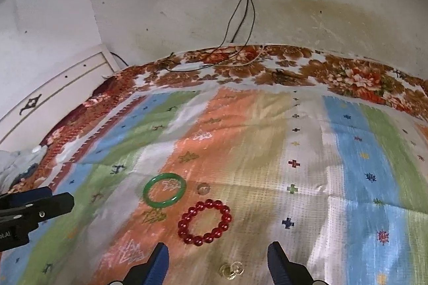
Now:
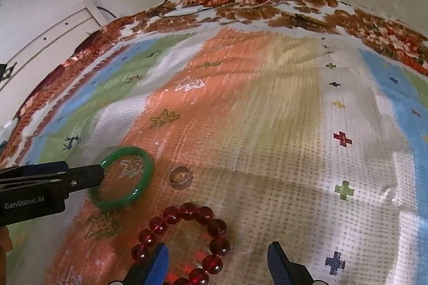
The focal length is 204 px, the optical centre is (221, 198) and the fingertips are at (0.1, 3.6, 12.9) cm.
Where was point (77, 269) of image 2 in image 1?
[137, 240]
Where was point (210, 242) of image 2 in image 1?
[221, 217]
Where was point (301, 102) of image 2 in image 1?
[271, 144]
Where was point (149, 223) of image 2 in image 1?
[186, 210]
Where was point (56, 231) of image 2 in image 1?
[115, 221]
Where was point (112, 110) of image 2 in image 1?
[149, 149]
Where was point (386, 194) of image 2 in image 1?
[319, 189]
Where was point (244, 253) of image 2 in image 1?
[239, 221]
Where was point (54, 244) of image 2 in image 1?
[115, 228]
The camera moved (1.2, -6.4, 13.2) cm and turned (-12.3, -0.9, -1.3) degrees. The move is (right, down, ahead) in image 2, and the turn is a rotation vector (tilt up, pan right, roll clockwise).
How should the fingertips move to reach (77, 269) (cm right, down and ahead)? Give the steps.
In image 1: (137, 240)
Lens distortion: too large to triangulate
Estimated depth ~ 13.9 cm
Right of the camera ~ -12.7 cm
Down from the camera ~ 6.2 cm
Offset = (right, down, depth) - fingertips = (-12.7, 6.2, 13.9) - (0.1, 3.6, 12.9) = (-12.8, 2.6, 1.0) cm
Is that point where the fingertips would close? no
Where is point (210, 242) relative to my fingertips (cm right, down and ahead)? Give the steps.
In image 1: (221, 217)
Lens distortion: small
Corrected for the turn = (221, 217) rotated by (12.3, 0.9, 1.3) degrees = (224, 173)
Parallax in y = 173 - 242 = -69 px
Pixels from centre = 173 - 198 = -25 px
Depth = (focal length * move down - pixels from centre * move ahead) / parallax = (204 * (-6.4) - (-25) * 13.2) / (-69) = (-1305.6 - (-330)) / (-69) = -975.6 / (-69) = 14.1 cm
Right of the camera = (x - centre x) * depth / focal length = (210 - 221) * 14.1 / 204 = -0.8 cm
Down from the camera = (y - centre y) * depth / focal length = (242 - 198) * 14.1 / 204 = 3.0 cm
Offset = (right, down, depth) - fingertips = (-0.8, 3.0, 14.1) - (0.1, 3.6, 12.9) = (-0.9, -0.6, 1.2) cm
Is that point where the fingertips would close? maybe
